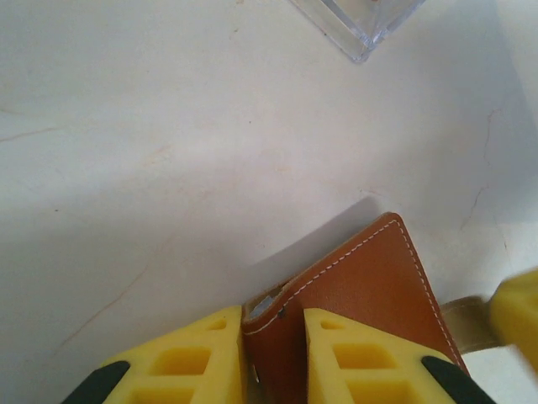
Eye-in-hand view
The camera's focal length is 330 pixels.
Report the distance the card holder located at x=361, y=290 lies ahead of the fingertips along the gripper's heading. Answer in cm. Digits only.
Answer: 1.5
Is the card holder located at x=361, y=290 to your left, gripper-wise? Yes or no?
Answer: no
